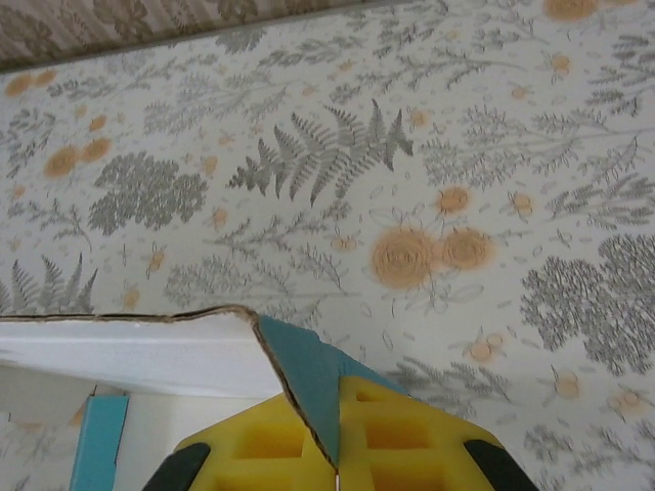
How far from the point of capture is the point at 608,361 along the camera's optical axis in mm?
220

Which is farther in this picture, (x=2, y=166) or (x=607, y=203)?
(x=2, y=166)

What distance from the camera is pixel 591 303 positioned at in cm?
23.4

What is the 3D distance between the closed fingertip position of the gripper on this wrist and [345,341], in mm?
169

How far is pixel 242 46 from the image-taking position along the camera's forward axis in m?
0.418

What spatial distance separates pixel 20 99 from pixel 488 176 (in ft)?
1.781

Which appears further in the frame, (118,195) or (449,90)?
(118,195)

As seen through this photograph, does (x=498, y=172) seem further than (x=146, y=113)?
No

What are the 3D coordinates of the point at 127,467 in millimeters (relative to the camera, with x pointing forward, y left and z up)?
(246, 127, -139)

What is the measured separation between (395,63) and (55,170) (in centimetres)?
35.5

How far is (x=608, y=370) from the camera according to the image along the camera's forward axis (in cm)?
21.8

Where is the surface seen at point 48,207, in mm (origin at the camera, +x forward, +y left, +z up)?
(386, 275, 37)

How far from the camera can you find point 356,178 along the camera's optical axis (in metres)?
0.312

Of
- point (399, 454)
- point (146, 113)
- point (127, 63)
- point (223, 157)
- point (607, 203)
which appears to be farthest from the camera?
point (127, 63)

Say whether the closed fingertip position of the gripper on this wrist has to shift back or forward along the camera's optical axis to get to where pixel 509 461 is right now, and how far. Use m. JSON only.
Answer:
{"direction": "back", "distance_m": 0.036}

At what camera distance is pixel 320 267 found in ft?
0.943

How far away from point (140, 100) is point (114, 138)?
0.169ft

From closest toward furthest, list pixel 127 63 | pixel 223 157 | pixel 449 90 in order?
pixel 449 90 < pixel 223 157 < pixel 127 63

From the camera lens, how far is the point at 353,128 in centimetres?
33.4

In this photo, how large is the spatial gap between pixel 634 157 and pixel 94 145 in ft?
1.549

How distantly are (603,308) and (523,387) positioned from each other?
67 mm

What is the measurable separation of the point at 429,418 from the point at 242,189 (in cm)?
29.1

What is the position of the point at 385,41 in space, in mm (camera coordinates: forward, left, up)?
(370, -51, 190)

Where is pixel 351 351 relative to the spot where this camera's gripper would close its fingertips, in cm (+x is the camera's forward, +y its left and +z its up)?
(16.3, -1.2, -3.2)

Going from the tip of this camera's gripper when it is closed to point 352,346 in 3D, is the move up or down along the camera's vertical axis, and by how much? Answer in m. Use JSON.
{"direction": "down", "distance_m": 0.029}

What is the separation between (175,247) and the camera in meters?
0.327

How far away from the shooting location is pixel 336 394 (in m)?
0.081
